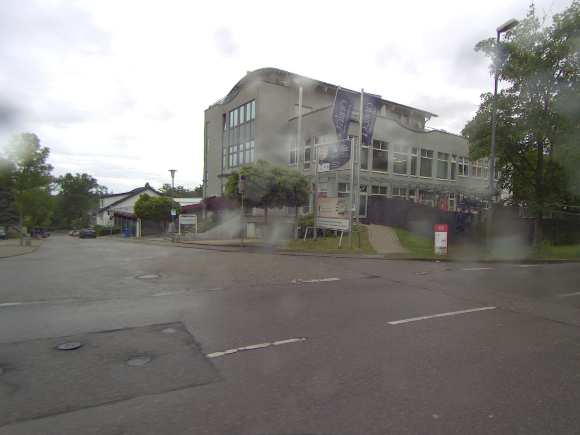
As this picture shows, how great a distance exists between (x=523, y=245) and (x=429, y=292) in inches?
458

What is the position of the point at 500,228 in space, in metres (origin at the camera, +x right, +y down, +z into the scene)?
(12.92, 0.63, 21.48)

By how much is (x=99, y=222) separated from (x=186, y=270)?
77.5 meters

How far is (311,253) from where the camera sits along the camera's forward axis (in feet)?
43.5

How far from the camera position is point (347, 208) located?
1646 centimetres

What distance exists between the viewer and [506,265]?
11143mm

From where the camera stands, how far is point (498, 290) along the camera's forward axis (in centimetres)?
742

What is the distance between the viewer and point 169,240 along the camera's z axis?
23791 mm

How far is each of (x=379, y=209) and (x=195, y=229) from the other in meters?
13.7

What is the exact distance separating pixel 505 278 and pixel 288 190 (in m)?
10.9

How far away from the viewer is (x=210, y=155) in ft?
127

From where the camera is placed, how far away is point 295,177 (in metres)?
18.3

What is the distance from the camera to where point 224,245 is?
663 inches

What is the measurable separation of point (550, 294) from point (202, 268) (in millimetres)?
7967

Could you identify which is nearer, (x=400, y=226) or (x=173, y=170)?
(x=400, y=226)

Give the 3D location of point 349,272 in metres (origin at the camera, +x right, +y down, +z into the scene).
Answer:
(1.56, 1.39, 9.28)

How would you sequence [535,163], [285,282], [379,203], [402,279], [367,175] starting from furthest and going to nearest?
[367,175]
[379,203]
[535,163]
[402,279]
[285,282]

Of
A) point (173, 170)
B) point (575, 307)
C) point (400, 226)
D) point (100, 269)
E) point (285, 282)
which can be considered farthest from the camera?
point (173, 170)

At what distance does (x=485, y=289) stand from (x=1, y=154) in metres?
30.4

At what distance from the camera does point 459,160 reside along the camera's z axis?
35848mm

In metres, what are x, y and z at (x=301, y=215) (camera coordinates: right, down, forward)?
(0.77, -0.11, 23.88)

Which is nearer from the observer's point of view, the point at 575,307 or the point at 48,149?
the point at 575,307

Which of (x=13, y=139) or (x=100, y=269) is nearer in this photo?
(x=100, y=269)
